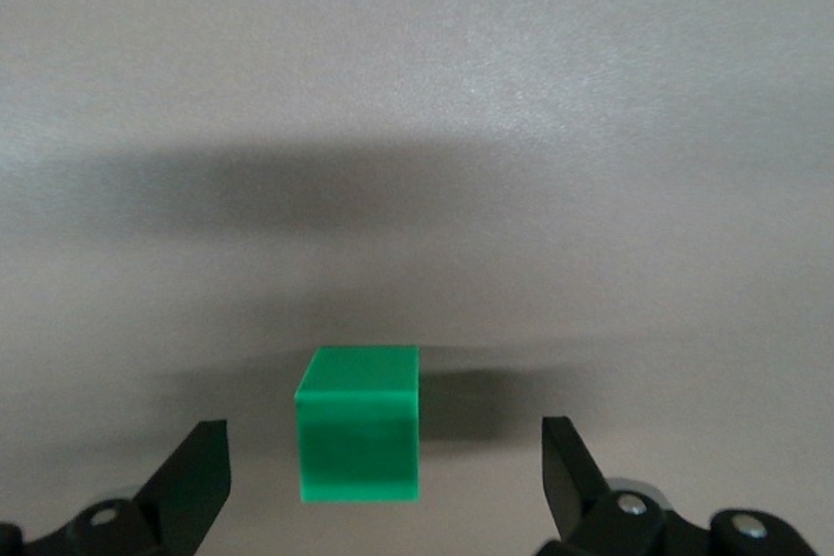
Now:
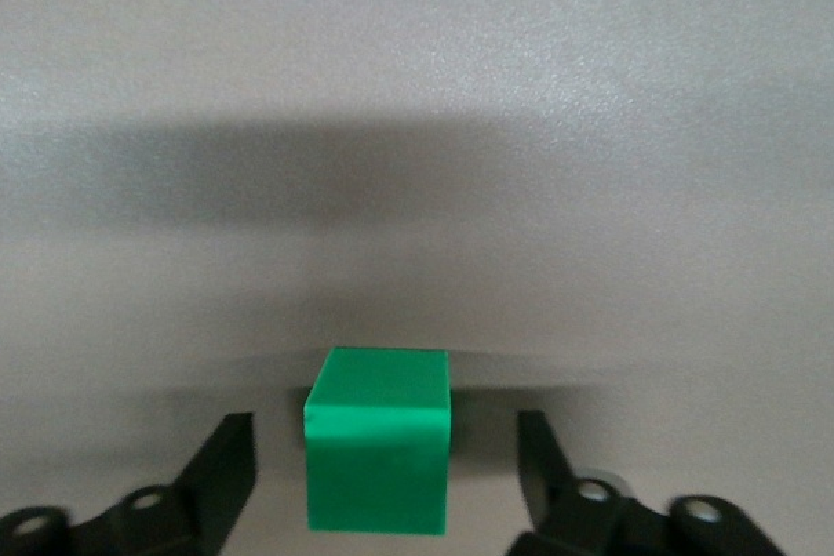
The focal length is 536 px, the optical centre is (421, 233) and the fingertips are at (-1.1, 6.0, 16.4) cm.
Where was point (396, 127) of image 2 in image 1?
[387, 148]
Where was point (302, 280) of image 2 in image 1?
[294, 287]
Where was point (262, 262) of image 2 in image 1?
[256, 275]
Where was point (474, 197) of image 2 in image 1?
[462, 207]
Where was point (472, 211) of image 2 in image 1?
[455, 219]
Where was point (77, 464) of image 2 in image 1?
[92, 451]
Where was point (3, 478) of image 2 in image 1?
[18, 465]
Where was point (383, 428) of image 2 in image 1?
[366, 408]
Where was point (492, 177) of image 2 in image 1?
[480, 187]
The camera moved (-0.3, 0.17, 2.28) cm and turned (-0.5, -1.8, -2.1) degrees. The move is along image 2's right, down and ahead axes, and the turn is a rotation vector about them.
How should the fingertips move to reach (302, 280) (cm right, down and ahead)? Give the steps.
Match in image 1: (294, 287)
Lens distortion: small
Without the rotation = (294, 287) rotated by (0.5, 1.8, 2.1) degrees = (310, 278)
Disparity in x = 310 - 302 = 8 px, too small to triangulate
Depth ≈ 15.4 cm
Right of the camera = (x - centre x) × depth / focal length = (302 - 421) × 15.4 / 536 = -3.4 cm
Down from the camera = (y - centre y) × depth / focal length = (280 - 233) × 15.4 / 536 = 1.4 cm
Offset = (right, down, depth) - fingertips = (-3.4, 1.4, 15.4) - (-1.1, 6.0, 16.4) = (-2.3, -4.6, -1.0) cm
Between the fingers? no
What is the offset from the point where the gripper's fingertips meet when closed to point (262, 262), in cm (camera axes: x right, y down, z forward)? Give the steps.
Match in image 1: (256, 275)
Lens distortion: small
Without the rotation = (256, 275) rotated by (0.5, 1.8, 2.1) degrees = (273, 264)
Disparity in x = 273 - 262 = 11 px
Pixels from centre = 273 - 421 = -148 px
Depth = (focal length × move right - pixels from centre × move ahead) / disparity = (536 × (-0.3) - (-148) × 2.28) / 11 = (-160.8 - (-337.44)) / 11 = 176.64 / 11 = 16.1 cm
Right of the camera = (x - centre x) × depth / focal length = (262 - 421) × 16.1 / 536 = -4.8 cm
Down from the camera = (y - centre y) × depth / focal length = (262 - 233) × 16.1 / 536 = 0.9 cm
Offset = (right, down, depth) - fingertips = (-4.8, 0.9, 16.1) - (-1.1, 6.0, 16.4) = (-3.7, -5.1, -0.3) cm
Between the fingers? no
